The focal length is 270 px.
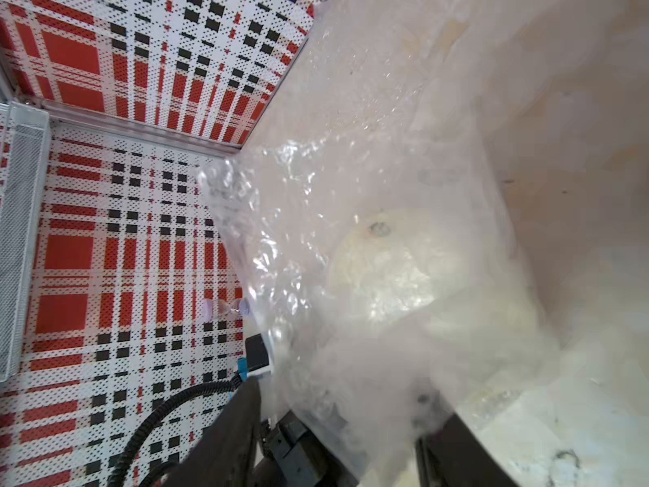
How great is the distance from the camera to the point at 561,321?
0.17 m

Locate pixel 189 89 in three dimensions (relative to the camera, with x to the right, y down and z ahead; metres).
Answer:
(-0.296, -0.317, 0.598)

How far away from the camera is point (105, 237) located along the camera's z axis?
61.7 cm

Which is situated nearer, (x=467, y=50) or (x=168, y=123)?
(x=467, y=50)

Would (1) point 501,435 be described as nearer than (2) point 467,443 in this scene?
No

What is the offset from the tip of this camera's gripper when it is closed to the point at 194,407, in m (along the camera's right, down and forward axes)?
(-0.302, 0.305, 0.545)

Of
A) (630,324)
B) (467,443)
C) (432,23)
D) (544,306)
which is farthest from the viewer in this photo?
(432,23)

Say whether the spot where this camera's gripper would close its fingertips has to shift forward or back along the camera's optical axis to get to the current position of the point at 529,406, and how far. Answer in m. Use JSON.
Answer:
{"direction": "forward", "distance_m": 0.082}

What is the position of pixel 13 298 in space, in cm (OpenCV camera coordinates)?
(-55.8, 9.2, 49.9)

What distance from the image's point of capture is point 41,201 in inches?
21.53

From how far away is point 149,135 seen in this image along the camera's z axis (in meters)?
0.69

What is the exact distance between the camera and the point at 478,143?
0.704 feet

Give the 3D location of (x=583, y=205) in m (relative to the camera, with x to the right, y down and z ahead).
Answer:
(0.155, -0.021, 0.161)

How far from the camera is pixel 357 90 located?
34.6 centimetres

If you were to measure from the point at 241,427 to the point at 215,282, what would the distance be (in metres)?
0.71

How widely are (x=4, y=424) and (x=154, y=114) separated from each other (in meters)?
0.62

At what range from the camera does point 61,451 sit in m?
0.51

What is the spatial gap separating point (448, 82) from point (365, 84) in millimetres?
122

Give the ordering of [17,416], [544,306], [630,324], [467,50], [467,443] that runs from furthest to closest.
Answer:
[17,416] → [467,50] → [544,306] → [630,324] → [467,443]

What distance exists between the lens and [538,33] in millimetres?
185

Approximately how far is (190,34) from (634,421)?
27.01 inches

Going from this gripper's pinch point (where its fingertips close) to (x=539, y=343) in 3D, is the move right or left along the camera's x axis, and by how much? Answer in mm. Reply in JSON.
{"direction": "right", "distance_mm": 137}

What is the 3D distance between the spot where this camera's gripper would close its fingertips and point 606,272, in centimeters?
17.0

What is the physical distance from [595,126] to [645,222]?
0.06 metres

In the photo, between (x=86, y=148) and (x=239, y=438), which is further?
(x=86, y=148)

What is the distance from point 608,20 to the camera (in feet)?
0.51
